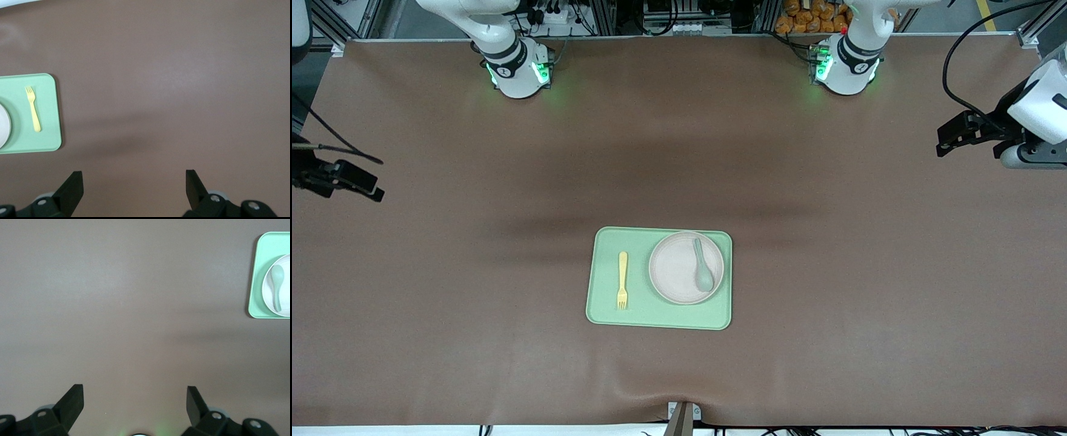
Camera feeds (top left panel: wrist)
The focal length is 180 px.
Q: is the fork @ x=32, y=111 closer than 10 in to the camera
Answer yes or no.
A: no
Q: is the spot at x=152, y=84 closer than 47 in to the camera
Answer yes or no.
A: yes
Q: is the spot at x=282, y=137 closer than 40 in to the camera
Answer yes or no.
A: yes
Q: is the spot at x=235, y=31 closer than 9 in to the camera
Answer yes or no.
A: no
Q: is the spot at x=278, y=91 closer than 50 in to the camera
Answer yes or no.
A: yes
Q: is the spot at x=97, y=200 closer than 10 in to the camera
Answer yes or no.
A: no
